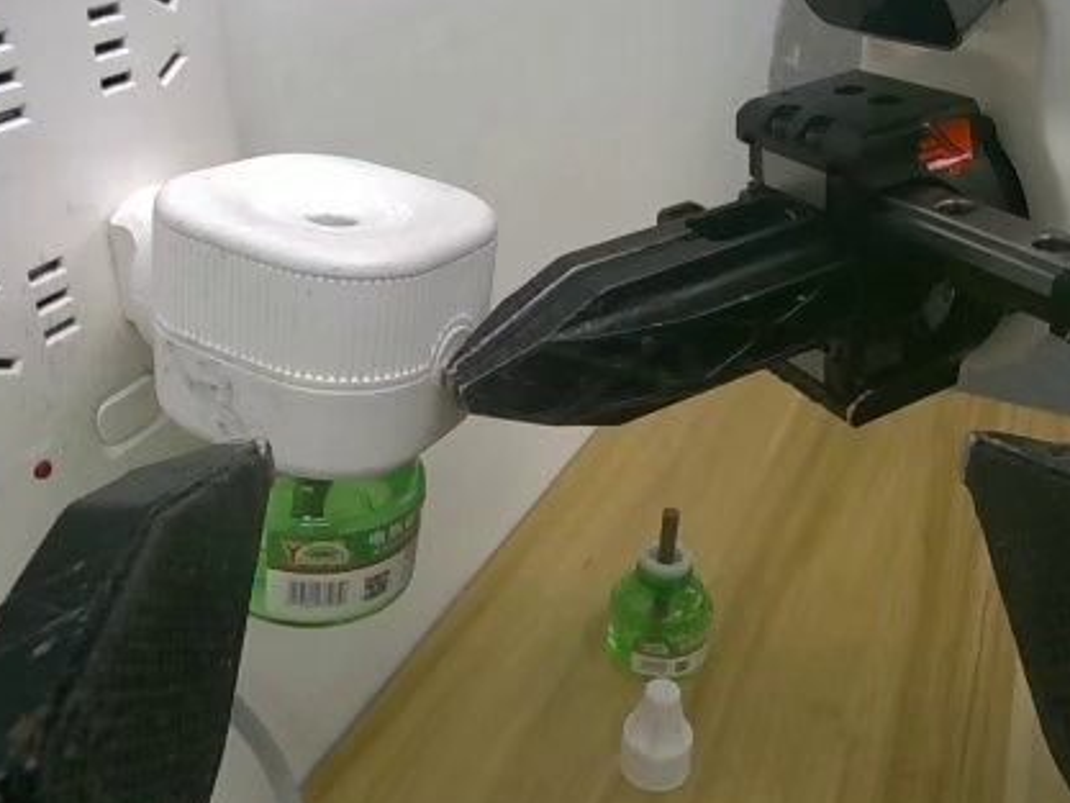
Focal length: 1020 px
Lowering the maximum range of a depth filter until one of the white cap at (658, 732) or the green liquid bottle at (334, 540) is dropped, which goes first?
the white cap
Held up as a printed transparency and seen from its reverse side, which side of the green liquid bottle at (334, 540) would the white cap at (658, 732) be on, right or left?
left
Rotate the picture so its right edge becomes the top. Is the white cap at (658, 732) now above or below the green liquid bottle at (334, 540)?
above
A horizontal line sweeps up the photo from the bottom edge. Which of the white cap at (658, 732) or the green liquid bottle at (334, 540) does it touch first?
the white cap
